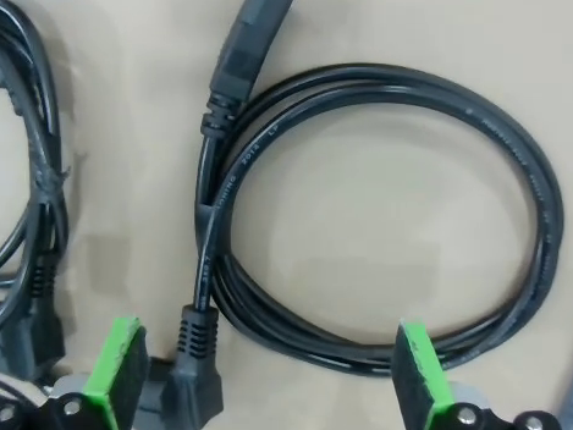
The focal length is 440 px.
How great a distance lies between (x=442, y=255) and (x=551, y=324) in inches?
3.17

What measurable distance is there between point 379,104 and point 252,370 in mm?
133

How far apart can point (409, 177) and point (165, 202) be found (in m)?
0.102

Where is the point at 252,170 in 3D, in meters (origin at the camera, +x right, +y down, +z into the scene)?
(-0.014, -0.018, 0.179)

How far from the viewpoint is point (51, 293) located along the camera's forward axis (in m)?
0.172

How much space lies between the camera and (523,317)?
185 millimetres

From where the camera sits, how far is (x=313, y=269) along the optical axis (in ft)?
0.622

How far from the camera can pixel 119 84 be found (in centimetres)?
16.9

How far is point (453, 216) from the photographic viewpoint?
184mm

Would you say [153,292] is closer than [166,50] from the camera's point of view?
No

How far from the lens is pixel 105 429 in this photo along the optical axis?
0.281ft

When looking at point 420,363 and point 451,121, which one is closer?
point 420,363

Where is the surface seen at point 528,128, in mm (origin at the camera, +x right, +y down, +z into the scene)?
(107, -38, 175)

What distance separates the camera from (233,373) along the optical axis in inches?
7.95

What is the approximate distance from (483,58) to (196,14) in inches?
4.73

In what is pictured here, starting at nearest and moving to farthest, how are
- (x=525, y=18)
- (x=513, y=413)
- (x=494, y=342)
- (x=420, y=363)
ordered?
(x=420, y=363) → (x=525, y=18) → (x=494, y=342) → (x=513, y=413)

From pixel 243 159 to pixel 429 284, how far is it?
0.099 m

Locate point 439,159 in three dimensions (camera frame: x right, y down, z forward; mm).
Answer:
(64, -23, 178)

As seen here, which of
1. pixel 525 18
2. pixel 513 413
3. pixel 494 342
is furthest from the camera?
pixel 513 413

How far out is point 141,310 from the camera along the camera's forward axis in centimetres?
19.4

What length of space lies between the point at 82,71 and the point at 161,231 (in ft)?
0.251

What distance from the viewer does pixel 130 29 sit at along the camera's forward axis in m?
0.163
